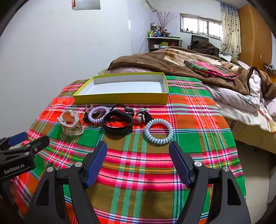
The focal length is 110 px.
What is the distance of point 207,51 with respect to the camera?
1500 millimetres

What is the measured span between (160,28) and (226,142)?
9.125 ft

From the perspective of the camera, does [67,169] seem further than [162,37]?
No

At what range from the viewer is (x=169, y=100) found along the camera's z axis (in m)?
0.272

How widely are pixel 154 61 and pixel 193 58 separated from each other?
600 mm

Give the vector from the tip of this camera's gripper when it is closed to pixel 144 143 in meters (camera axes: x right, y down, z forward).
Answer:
(0.013, 0.012, 0.056)

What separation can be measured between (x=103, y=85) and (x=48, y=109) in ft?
0.785

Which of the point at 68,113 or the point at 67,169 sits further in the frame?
the point at 68,113

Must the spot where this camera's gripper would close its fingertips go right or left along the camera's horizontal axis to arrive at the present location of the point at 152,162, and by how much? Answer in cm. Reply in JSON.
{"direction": "right", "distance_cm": 2.3}

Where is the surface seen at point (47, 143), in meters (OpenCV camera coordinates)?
(-0.144, 0.044, 0.121)

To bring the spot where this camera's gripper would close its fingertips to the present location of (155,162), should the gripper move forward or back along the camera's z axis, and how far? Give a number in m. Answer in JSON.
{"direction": "forward", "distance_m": 0.026}

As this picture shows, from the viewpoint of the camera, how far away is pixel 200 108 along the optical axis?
241 millimetres

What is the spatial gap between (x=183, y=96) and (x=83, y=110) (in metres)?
0.286

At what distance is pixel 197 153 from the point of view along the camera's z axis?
155 millimetres

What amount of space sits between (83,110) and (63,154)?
0.459 ft

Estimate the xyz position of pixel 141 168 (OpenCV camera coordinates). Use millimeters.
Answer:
(7, 81, 148)

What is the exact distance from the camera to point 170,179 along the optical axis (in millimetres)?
129

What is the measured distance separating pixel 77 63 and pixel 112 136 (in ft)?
3.521

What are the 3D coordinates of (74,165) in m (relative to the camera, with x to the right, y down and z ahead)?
(-0.051, 0.040, 0.068)

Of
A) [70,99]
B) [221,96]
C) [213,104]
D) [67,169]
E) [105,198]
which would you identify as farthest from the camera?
[221,96]

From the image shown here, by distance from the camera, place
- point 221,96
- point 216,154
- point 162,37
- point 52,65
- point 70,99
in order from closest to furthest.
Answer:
point 216,154 → point 70,99 → point 221,96 → point 52,65 → point 162,37

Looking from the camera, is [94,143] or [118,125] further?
[118,125]

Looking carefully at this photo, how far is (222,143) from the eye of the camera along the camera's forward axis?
157 millimetres

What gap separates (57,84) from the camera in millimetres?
765

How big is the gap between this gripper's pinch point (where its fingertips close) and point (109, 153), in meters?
0.070

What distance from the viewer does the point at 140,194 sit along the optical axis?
4.61 inches

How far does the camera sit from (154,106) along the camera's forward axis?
0.259 meters
